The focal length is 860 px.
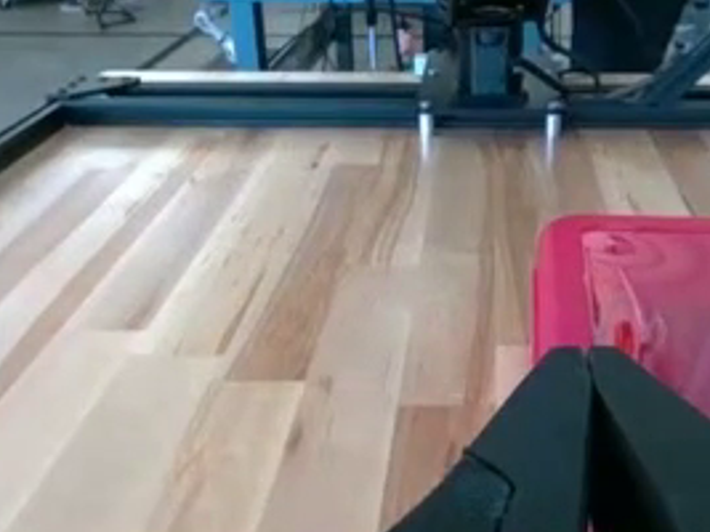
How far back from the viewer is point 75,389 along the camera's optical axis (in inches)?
17.15

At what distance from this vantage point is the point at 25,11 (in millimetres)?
4808

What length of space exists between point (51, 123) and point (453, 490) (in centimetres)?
77.7

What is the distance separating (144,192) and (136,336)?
20.4 cm

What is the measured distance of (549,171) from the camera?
2.133 feet

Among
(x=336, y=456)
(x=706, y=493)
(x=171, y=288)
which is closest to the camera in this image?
(x=706, y=493)

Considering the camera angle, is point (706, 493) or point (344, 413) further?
point (344, 413)

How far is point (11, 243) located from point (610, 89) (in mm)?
510

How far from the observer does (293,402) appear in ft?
1.336

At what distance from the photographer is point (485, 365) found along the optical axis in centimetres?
42.2

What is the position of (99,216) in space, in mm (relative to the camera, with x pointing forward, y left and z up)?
(623, 168, 34)

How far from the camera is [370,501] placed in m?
0.345

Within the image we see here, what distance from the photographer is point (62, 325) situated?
49.0 cm

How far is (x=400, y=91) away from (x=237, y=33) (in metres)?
1.059

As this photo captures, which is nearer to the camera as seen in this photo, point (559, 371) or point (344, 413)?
point (559, 371)

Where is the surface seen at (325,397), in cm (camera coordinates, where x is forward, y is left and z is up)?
(40.9, 1.1, -6.1)

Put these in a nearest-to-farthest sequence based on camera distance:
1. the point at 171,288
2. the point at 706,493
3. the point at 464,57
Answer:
the point at 706,493 < the point at 171,288 < the point at 464,57

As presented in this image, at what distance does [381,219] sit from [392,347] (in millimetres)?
162

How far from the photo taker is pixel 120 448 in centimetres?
39.2

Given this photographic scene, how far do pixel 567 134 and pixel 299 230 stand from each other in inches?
11.00

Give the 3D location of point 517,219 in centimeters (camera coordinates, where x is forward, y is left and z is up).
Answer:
(57.5, -11.1, 3.1)

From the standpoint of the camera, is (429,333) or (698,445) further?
(429,333)

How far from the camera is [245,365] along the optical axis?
43.9 centimetres
